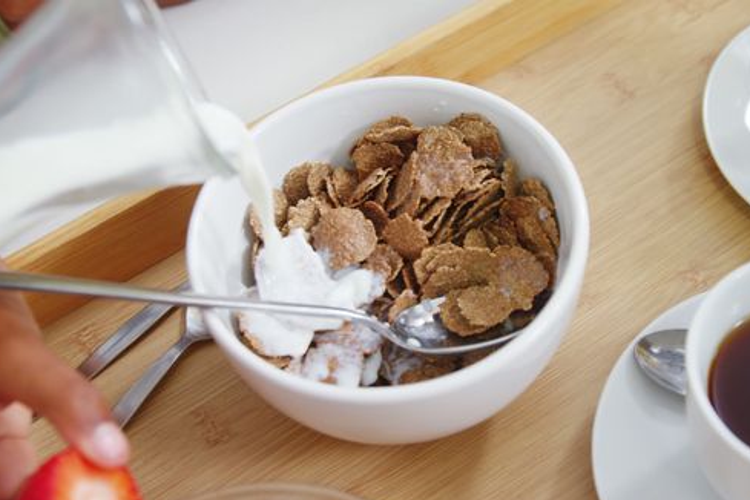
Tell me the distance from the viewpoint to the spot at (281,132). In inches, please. 22.0
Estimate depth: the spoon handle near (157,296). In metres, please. 0.491
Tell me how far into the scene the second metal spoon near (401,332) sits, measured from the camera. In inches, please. 21.0
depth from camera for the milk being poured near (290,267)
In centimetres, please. 53.7
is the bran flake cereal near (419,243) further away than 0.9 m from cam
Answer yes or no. no
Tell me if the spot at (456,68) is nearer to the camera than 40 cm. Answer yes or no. no
